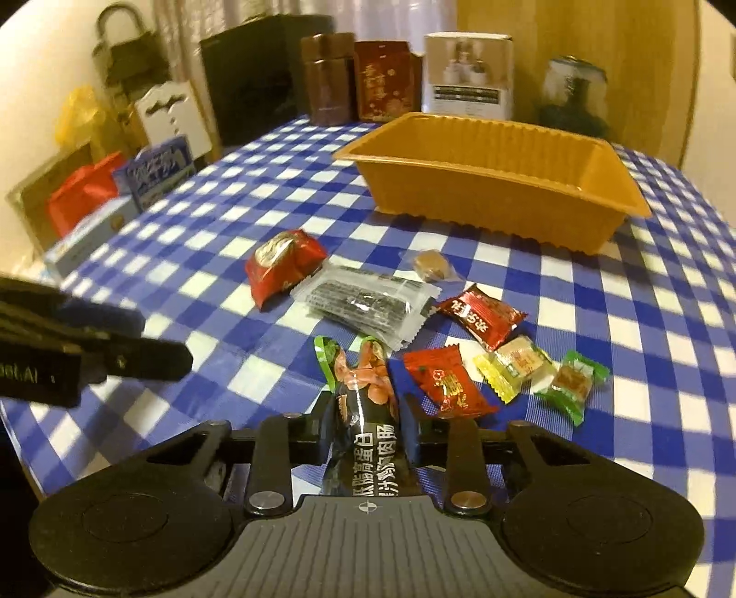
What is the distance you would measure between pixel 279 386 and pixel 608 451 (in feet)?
0.62

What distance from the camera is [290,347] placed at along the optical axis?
0.703 feet

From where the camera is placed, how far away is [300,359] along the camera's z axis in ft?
0.68

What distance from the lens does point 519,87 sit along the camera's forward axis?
1.678 feet

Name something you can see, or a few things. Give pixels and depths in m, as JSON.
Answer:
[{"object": "green candy", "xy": [571, 382], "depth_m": 0.159}, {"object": "yellow candy", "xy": [513, 368], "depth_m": 0.173}, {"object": "dark sausage snack pack", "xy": [363, 414], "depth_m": 0.126}, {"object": "empty orange tray", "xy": [497, 202], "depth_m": 0.259}, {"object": "red pillow pack", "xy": [283, 267], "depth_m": 0.241}, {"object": "seaweed packet", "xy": [368, 305], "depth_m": 0.207}]

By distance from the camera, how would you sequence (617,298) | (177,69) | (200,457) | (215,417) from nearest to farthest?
(200,457) < (215,417) < (617,298) < (177,69)

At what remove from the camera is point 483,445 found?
0.08 meters

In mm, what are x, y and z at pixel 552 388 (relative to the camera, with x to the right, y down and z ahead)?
(98, 37, 161)

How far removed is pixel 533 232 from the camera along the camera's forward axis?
26.8cm

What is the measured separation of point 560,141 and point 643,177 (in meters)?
0.23

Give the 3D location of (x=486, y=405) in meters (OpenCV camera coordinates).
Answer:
(0.060, 0.044, 0.162)

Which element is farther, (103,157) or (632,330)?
(103,157)

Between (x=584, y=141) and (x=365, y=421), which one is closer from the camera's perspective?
(x=365, y=421)

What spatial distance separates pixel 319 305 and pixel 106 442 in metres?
0.17

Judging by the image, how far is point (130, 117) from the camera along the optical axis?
97.1 cm

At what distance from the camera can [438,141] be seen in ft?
1.34

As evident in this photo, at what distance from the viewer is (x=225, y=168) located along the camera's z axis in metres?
0.48

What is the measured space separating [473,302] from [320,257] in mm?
111
